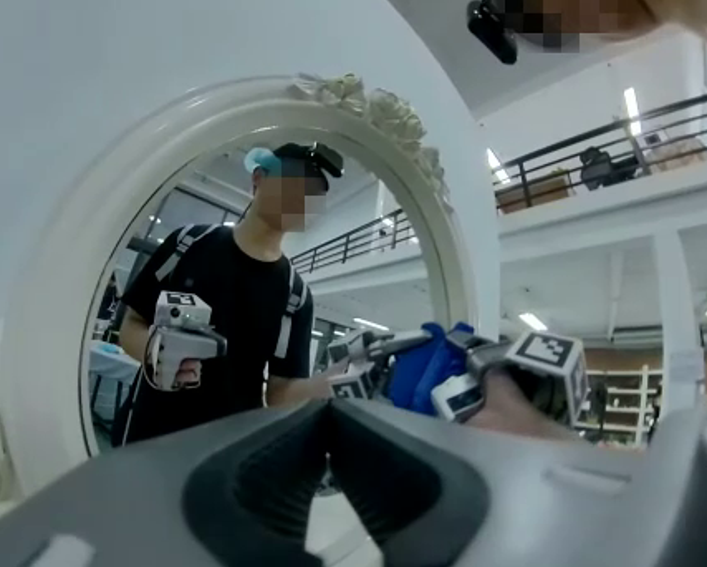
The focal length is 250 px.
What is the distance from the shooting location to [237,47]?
0.624 ft

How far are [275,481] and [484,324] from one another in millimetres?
549

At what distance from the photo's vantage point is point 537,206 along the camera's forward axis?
7.205ft

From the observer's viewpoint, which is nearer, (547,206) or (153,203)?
(153,203)

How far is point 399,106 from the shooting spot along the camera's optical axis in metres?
0.305

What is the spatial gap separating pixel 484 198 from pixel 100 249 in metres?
0.787

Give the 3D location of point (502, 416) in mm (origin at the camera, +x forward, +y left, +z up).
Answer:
(217, -149, -131)

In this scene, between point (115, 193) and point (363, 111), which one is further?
point (363, 111)

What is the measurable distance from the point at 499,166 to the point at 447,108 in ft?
10.012

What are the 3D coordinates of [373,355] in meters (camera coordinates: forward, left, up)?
(0.384, -0.032, -0.112)

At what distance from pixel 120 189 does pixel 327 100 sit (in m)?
0.236

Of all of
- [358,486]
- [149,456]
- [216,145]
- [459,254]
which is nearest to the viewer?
[149,456]

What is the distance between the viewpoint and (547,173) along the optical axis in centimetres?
252.2

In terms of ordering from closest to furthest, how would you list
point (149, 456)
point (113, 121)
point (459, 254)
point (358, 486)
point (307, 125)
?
point (149, 456)
point (358, 486)
point (113, 121)
point (307, 125)
point (459, 254)

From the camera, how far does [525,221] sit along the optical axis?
7.429 ft

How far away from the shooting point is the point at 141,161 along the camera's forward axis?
0.133 meters

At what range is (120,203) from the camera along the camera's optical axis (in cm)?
12.6

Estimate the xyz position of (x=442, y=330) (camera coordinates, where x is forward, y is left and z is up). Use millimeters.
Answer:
(397, -146, -77)

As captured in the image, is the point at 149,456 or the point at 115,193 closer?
the point at 149,456

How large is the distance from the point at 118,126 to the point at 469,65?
457.0cm

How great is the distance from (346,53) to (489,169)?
2.134 feet

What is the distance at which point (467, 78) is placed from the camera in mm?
3033

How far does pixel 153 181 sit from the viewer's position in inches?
5.83
